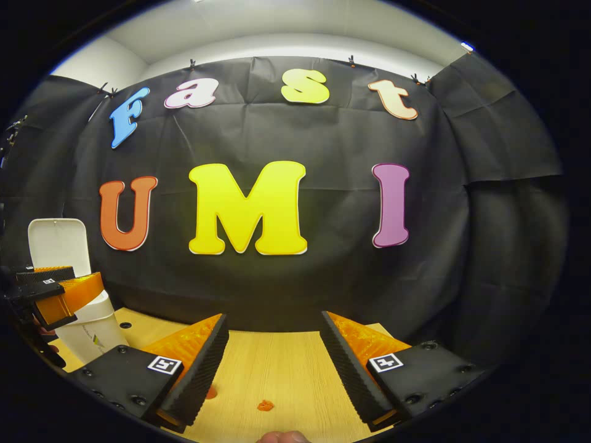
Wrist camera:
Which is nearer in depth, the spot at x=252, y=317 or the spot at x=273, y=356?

spot at x=273, y=356

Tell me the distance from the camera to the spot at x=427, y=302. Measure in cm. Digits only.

64.2

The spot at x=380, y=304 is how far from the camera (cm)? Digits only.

63.6

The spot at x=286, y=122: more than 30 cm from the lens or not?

Yes.

